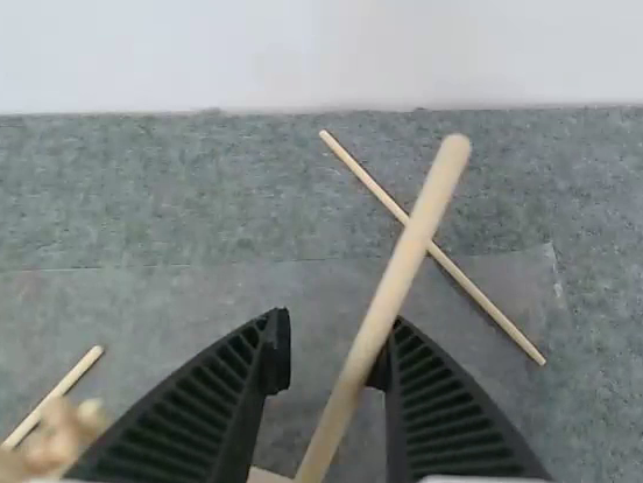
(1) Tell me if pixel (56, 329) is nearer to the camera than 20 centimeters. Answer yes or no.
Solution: no
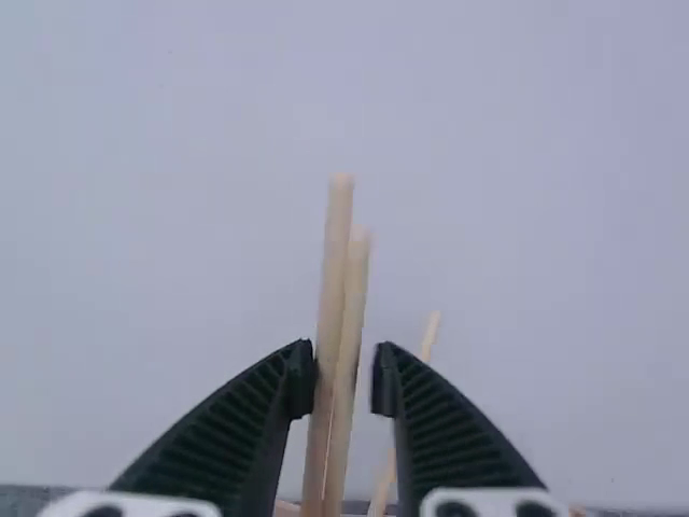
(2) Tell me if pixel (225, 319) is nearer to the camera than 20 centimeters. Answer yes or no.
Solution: no
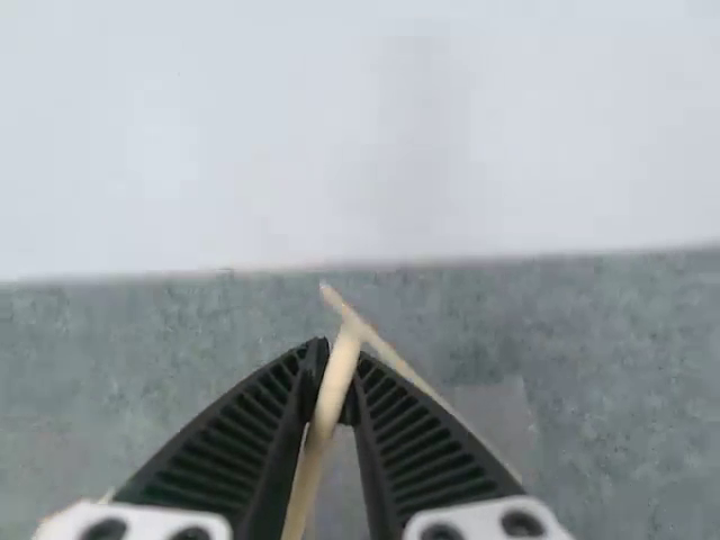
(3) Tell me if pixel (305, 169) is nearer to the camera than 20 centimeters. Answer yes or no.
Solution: no
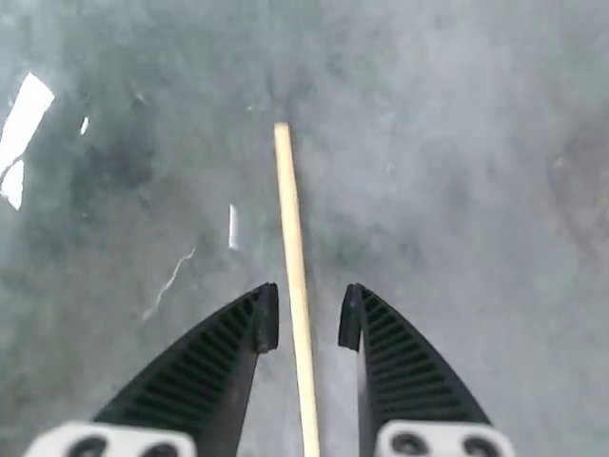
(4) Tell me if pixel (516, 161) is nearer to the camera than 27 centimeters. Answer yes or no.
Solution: yes
